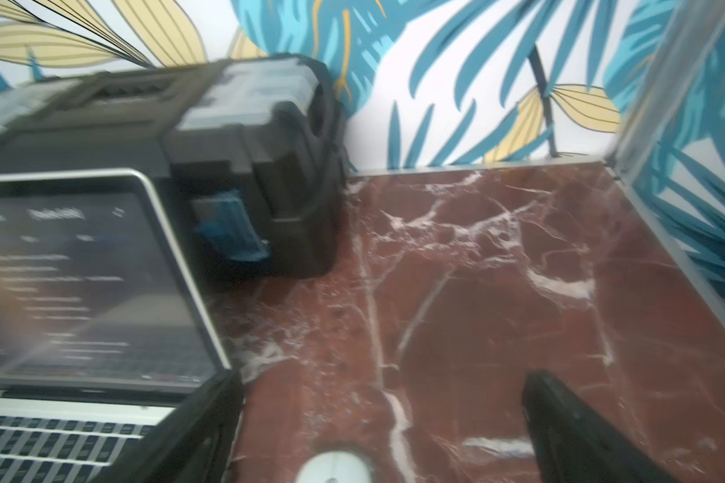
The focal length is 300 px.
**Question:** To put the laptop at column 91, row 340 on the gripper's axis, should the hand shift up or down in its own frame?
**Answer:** down

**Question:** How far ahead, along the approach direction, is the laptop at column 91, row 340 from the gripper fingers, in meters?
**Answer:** 0.114

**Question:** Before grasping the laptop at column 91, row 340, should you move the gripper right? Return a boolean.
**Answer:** False

